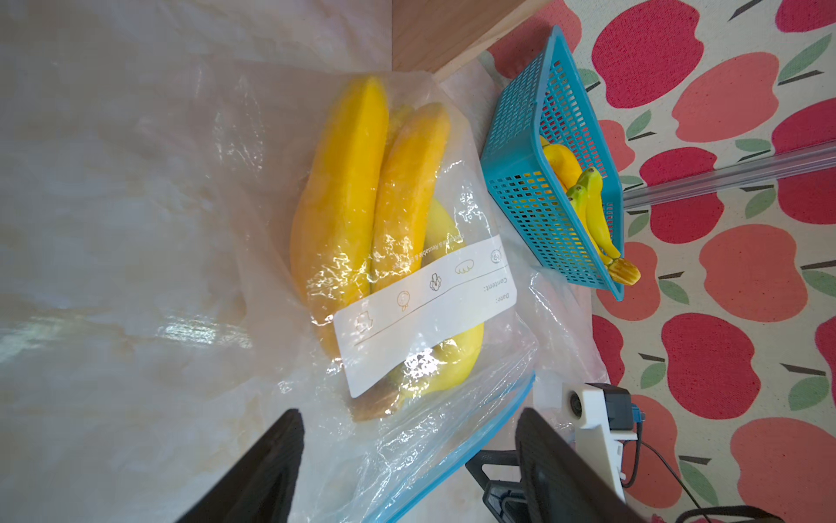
fingertip-to-white label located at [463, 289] distance ... 10.6 cm
fingertip-to-banana located at [335, 211] distance ... 9.9 cm
